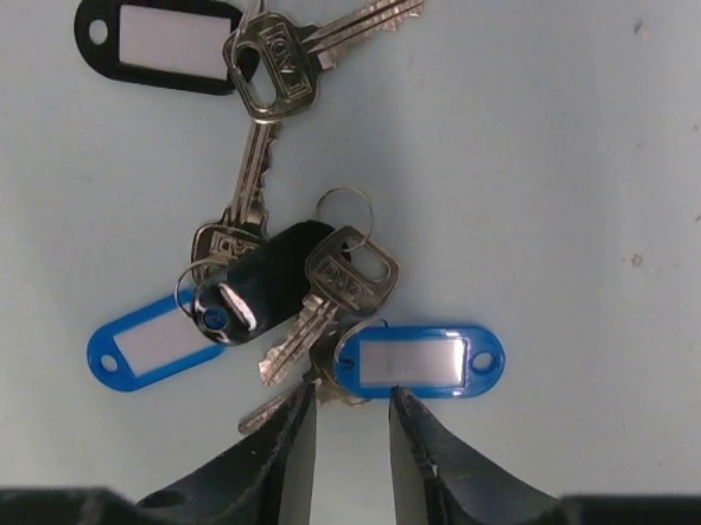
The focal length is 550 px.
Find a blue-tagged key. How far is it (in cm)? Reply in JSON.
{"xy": [152, 344], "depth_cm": 16.8}
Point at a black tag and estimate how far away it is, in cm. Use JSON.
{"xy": [103, 56], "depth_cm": 14.7}
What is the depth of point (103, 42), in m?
0.146
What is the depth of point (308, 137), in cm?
14.9
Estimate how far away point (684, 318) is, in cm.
15.5
